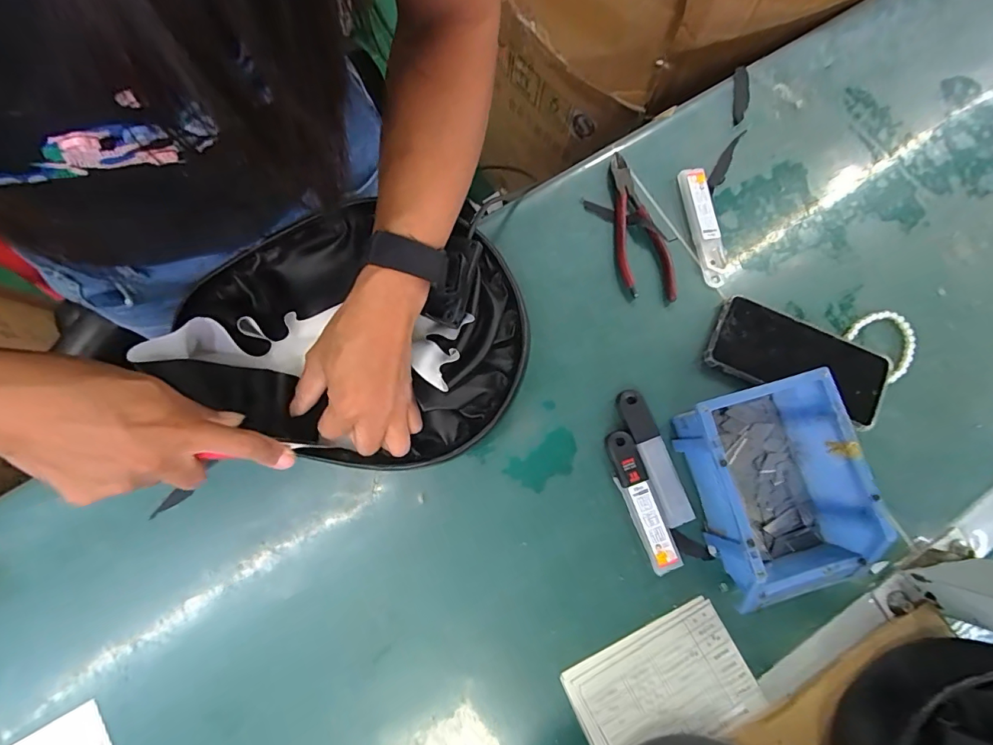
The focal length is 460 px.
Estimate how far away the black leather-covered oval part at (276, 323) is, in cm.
36.6
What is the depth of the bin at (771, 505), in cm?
39.1
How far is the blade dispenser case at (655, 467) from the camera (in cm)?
42.6
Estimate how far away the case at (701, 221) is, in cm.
47.1
